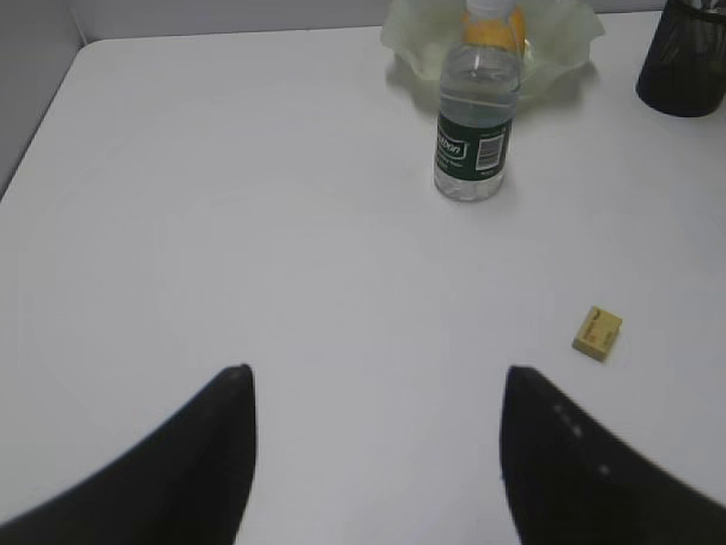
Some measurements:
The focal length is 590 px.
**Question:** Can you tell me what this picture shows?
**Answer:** It shows a pale tabletop with a clear bottle, a small yellowish block, a pale green wavy-edged container holding something orange, and a dark object at the back, with two dark gripper fingers in the foreground.

**Question:** In this photo, does the spot at x=301, y=137 lie less than 0.38 metres from the point the shot was taken from? Write 1 for yes and 0 for no.
**Answer:** 0

**Question:** Looking at this photo, is the bottle at x=473, y=121 or the point at x=567, y=34 farther from where the picture was taken?
**Answer:** When the bottle at x=473, y=121 and the point at x=567, y=34 are compared by camera distance, the farther is the point at x=567, y=34.

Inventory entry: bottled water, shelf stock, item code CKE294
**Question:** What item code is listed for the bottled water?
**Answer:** CKE294

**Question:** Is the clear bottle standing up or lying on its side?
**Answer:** The bottle is standing upright.

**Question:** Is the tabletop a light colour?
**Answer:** Yes, it is.

